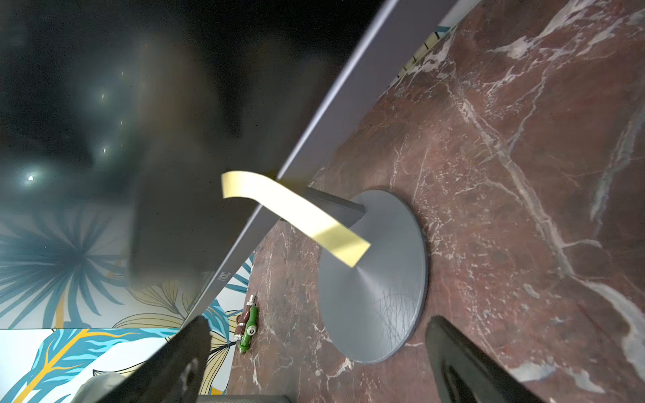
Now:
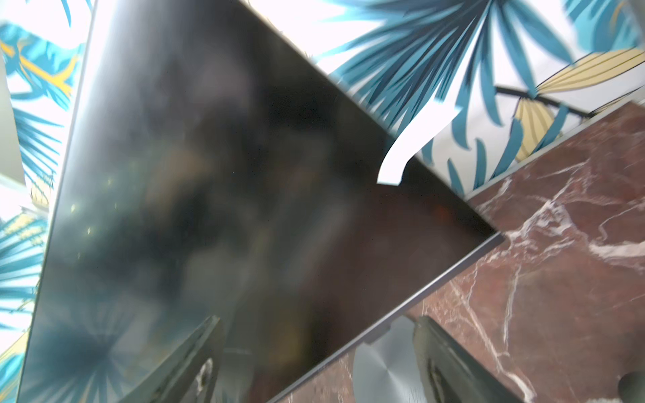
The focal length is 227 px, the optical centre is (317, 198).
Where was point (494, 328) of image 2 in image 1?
[568, 192]
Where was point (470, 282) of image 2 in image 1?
[521, 113]
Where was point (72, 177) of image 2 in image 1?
out of view
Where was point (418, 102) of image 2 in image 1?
out of view
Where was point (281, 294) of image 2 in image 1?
out of view
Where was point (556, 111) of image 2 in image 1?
out of view
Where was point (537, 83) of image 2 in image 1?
out of view
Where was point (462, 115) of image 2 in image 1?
out of view
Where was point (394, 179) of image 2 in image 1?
out of view
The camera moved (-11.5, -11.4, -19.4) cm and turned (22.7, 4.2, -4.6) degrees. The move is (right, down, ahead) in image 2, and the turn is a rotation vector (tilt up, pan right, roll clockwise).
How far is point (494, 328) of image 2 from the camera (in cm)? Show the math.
Same point in image 1: (568, 192)
Lens distortion: small, but non-square pixels can throw off triangulation
Depth by eye ≈ 34.7 cm
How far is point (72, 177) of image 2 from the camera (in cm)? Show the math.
Same point in image 1: out of view, so can't triangulate
Depth by eye ≈ 16.8 cm
